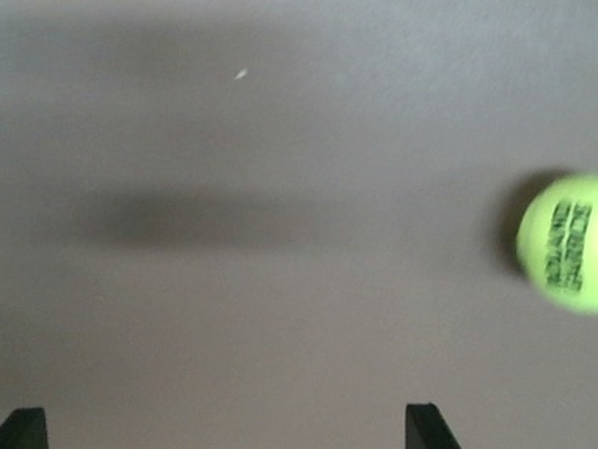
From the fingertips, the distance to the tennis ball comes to 208 mm.
